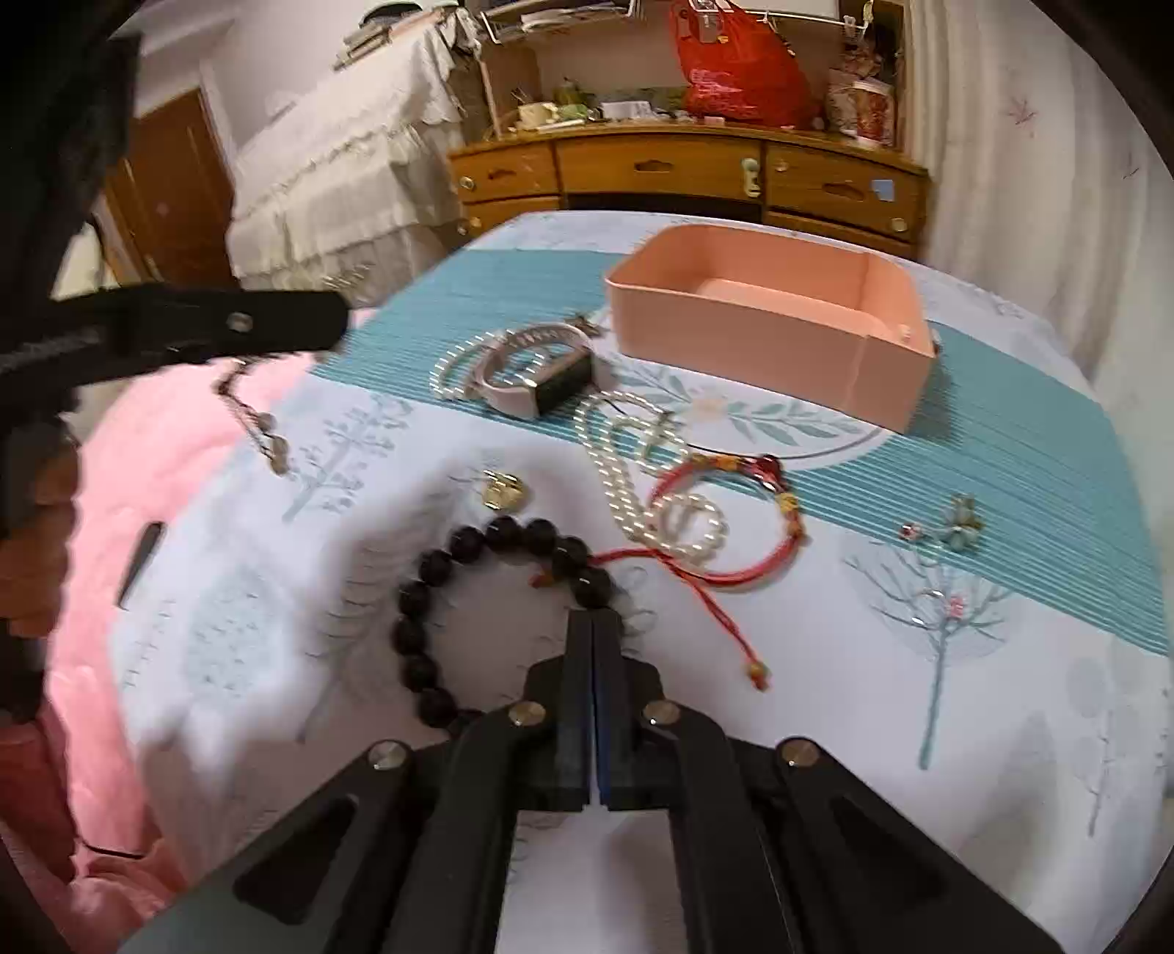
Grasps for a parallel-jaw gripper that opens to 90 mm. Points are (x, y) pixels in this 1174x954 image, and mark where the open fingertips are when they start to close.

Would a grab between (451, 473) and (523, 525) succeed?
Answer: No

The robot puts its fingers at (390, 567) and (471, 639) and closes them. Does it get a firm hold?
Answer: Yes

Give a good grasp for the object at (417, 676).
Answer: [[434, 543], [464, 742]]

